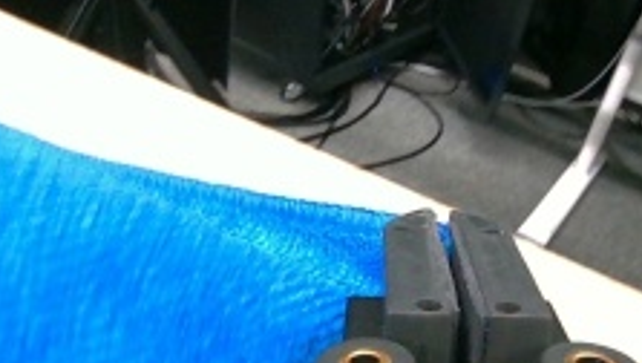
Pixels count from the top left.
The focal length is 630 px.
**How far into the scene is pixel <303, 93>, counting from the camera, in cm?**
Maybe 171.6cm.

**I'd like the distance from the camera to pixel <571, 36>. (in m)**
It's about 1.766m away.

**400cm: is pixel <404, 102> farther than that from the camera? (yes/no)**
no

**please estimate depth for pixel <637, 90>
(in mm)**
Somewhere near 1384mm.

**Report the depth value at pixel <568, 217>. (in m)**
I'd estimate 1.407m.

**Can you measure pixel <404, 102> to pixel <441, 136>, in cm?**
Just about 18.4cm.

